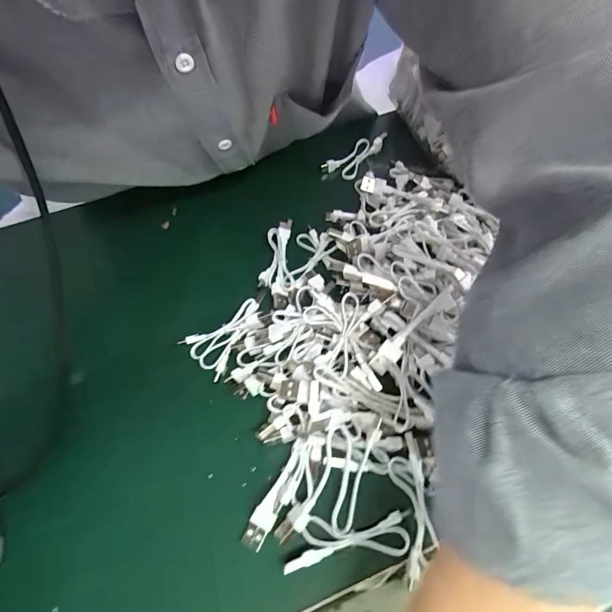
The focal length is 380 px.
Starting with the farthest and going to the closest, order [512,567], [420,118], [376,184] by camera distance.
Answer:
[420,118], [376,184], [512,567]

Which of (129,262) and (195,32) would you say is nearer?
(195,32)

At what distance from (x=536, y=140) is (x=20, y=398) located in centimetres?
38.6

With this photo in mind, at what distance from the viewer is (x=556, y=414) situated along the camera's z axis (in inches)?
4.74

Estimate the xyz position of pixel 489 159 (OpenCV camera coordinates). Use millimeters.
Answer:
(75, -59, 155)

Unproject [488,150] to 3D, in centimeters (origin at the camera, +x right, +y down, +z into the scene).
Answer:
(7.4, -6.3, 15.4)

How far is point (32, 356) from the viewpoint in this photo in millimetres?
326

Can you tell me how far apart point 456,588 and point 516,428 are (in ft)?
0.221

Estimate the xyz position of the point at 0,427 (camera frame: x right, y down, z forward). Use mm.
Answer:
(-236, 94, 295)

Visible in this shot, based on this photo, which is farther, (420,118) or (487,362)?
(420,118)

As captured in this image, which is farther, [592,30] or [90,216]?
[90,216]

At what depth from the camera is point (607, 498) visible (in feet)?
0.360

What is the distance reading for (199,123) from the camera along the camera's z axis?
10.87 inches

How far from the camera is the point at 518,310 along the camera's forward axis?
0.139 meters

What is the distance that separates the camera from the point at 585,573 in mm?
115

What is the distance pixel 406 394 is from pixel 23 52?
11.76 inches

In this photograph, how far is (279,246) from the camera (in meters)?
0.335

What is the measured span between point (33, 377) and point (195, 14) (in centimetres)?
29.9

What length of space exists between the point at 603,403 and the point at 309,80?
10.47 inches

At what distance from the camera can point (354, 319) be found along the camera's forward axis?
267mm

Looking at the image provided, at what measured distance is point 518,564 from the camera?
0.121m

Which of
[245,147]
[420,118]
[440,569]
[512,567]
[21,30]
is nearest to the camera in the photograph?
[512,567]

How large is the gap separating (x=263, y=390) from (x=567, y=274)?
0.202 meters
